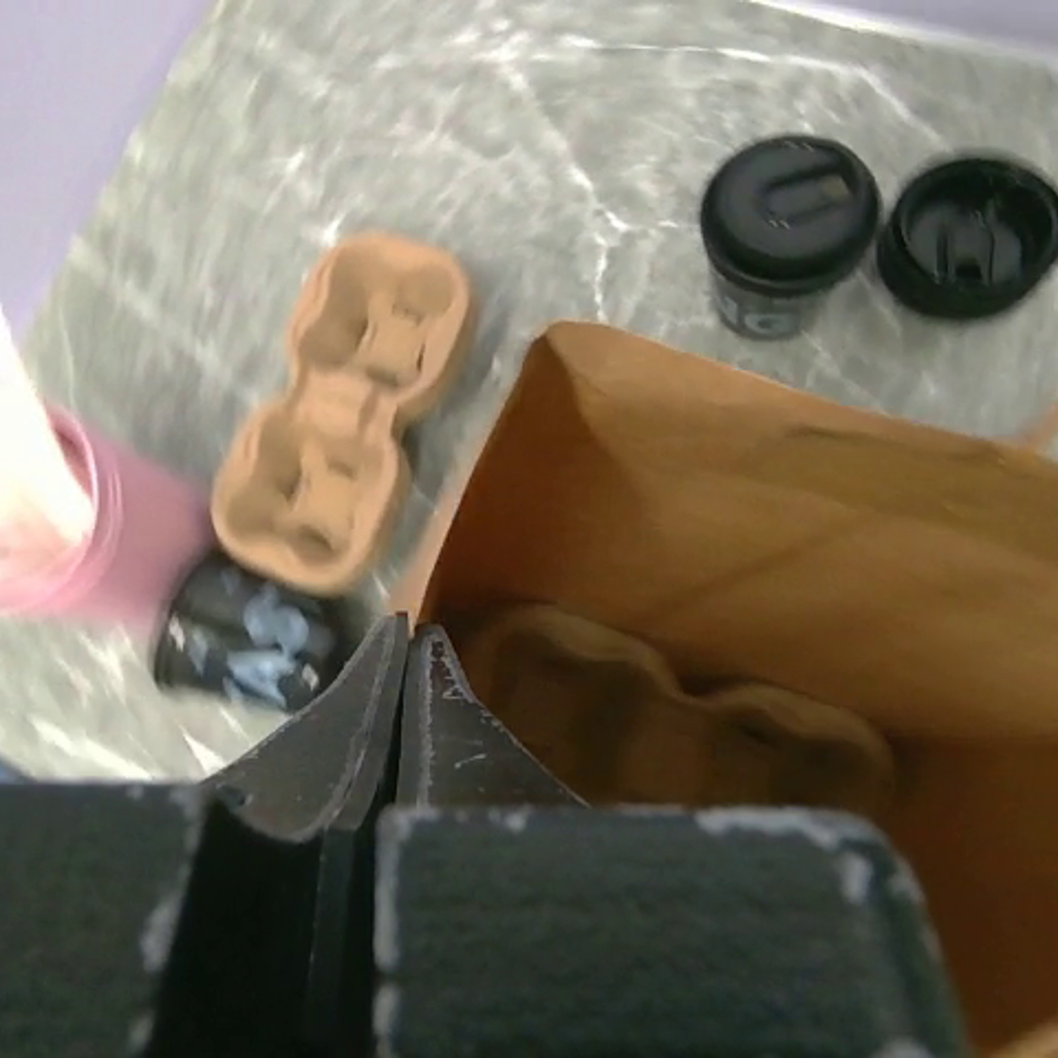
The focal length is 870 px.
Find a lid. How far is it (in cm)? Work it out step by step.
Pixel: (977, 225)
Opposite edges: (936, 316), (1013, 162)
Size in pixels = √((1013 − 936)² + (316 − 162)²) = 172 px
Physical size ≈ 9.1 cm
Depth = focal length × physical size / size in pixels = 870 × 9.1 / 172 = 46.0 cm
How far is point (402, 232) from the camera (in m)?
0.59
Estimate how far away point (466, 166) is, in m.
0.59
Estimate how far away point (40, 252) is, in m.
0.64
